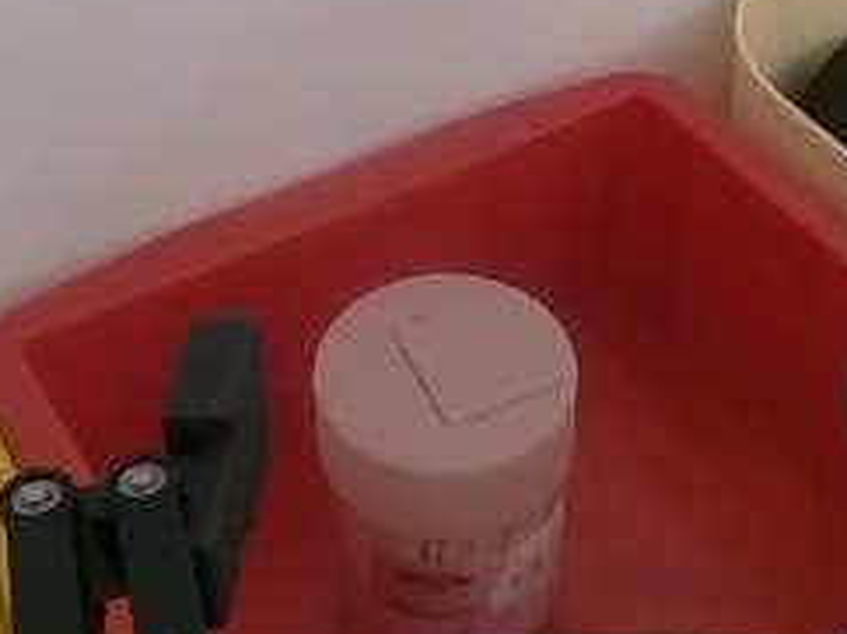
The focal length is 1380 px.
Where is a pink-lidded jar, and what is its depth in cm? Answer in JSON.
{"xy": [442, 373], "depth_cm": 25.8}
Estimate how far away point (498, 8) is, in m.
0.337
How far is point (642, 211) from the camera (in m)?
0.368
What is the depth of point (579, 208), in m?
0.362
